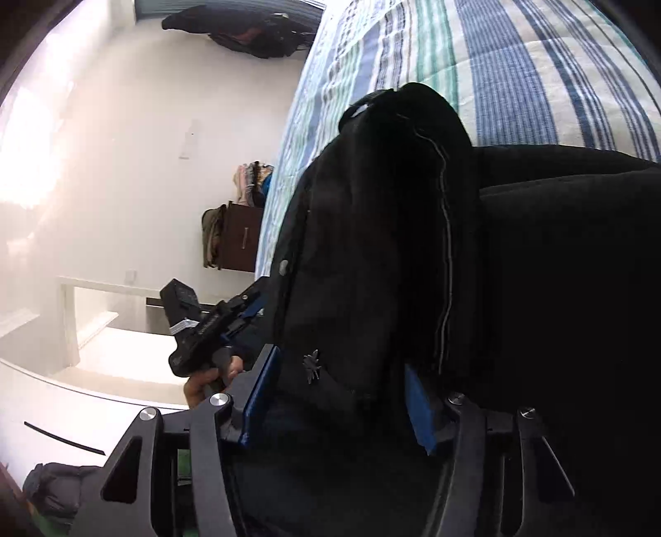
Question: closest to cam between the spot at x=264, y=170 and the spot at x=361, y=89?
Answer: the spot at x=361, y=89

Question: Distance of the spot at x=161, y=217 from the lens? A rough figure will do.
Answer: 1.6 m

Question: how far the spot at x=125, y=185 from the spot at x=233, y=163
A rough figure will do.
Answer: 0.9 m

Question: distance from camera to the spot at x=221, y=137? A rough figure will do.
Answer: 1.6 m

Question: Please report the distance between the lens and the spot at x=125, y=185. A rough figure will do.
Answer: 1.3 m

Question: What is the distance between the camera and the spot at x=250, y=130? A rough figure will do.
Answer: 1.7 m

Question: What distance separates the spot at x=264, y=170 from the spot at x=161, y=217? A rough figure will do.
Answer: 0.9 m

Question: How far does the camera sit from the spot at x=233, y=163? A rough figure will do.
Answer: 1.7 m

